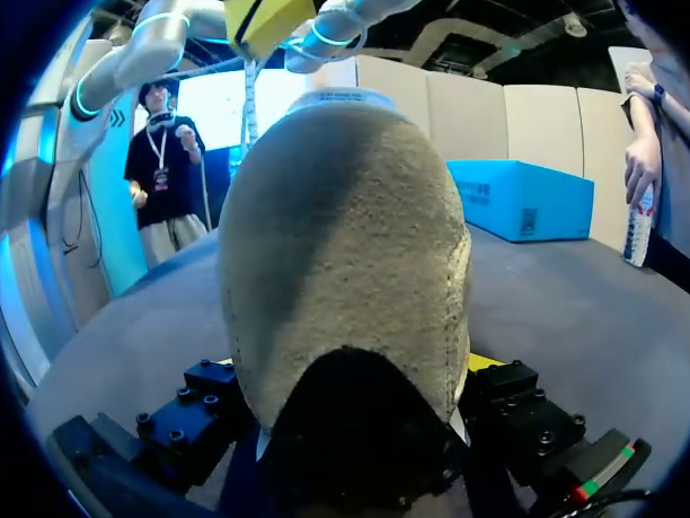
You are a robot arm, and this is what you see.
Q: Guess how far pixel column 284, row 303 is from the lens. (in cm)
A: about 5.8 cm
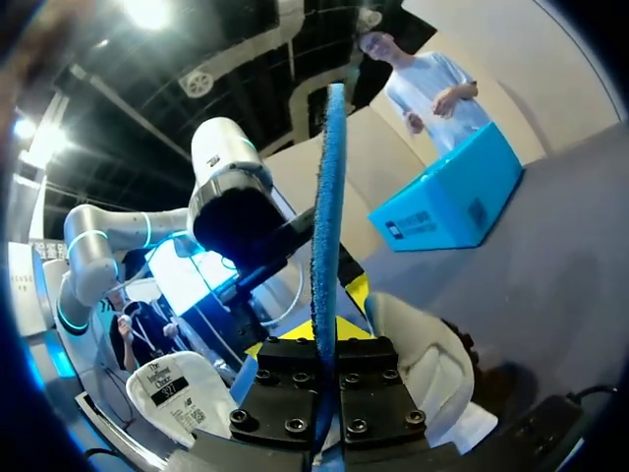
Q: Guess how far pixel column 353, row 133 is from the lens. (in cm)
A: about 204.5 cm
